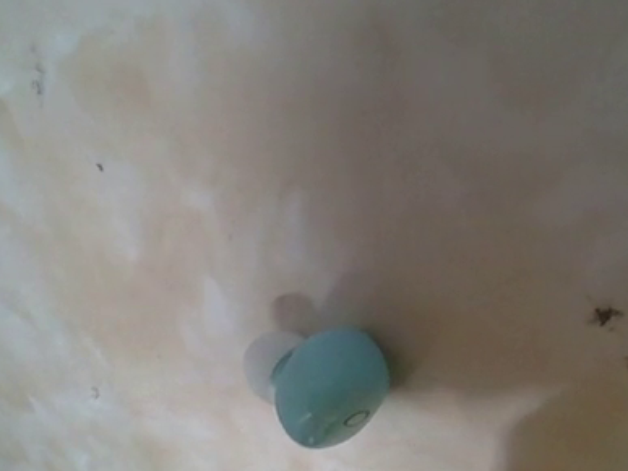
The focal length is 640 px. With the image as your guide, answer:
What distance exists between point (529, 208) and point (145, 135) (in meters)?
0.070

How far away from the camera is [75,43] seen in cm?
11.8

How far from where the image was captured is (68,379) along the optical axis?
0.593ft

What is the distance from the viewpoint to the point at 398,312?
93 mm

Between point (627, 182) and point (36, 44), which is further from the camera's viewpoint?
point (36, 44)

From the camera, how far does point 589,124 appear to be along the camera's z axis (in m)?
0.065

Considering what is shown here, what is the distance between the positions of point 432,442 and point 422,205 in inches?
1.60

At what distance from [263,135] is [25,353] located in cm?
13.2

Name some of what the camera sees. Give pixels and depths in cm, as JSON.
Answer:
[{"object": "blue earbud", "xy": [331, 385], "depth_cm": 9.2}]

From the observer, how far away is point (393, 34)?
0.077 m

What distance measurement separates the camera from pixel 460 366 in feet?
0.293

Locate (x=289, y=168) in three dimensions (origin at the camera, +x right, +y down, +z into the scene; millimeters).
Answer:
(-3, -10, 96)

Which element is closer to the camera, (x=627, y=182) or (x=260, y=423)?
(x=627, y=182)

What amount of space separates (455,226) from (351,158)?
1.7cm

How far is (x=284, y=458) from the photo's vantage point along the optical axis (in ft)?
0.422

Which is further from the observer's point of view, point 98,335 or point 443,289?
point 98,335

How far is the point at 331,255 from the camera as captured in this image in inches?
3.83

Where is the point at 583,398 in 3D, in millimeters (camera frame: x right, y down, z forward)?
(35, 21, 78)
